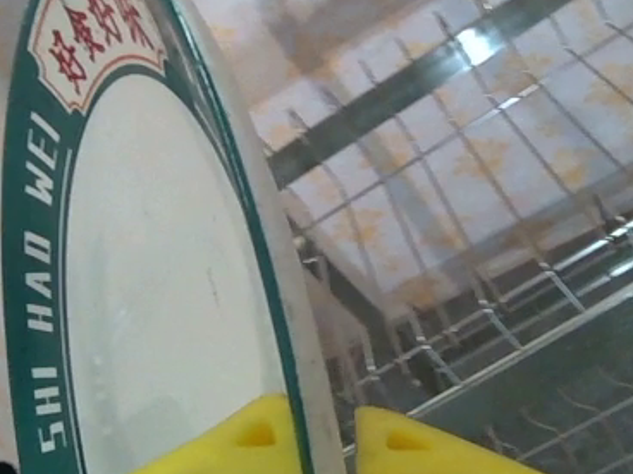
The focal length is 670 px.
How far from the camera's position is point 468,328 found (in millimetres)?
683

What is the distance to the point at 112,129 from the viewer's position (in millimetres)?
170

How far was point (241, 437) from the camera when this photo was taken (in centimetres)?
8.3

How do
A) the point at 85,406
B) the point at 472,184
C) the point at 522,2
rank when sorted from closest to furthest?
the point at 85,406, the point at 522,2, the point at 472,184

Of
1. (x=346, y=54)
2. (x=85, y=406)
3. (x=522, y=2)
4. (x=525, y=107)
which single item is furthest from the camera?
(x=525, y=107)

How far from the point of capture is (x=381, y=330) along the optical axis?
812mm

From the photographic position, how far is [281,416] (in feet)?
0.287

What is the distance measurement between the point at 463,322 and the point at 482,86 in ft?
0.898

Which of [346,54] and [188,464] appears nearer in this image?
[188,464]

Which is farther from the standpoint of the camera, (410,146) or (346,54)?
(410,146)

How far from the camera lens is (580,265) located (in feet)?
2.153

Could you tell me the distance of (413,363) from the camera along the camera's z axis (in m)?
0.755

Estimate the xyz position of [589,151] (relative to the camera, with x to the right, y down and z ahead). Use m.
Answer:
(0.274, -0.085, 0.658)

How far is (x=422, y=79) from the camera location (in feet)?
1.506

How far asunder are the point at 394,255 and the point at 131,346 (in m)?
0.560

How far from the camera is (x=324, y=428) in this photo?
6.8 cm

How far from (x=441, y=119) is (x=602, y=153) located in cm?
17.7

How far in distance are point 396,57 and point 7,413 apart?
2.143 feet

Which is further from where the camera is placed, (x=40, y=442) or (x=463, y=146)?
(x=463, y=146)

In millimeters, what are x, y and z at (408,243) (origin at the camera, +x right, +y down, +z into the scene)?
(99, 6, 723)

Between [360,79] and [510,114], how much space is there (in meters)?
0.150

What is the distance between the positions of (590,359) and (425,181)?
0.404m

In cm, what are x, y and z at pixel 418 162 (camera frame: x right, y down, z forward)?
(10.0, -7.3, 64.9)
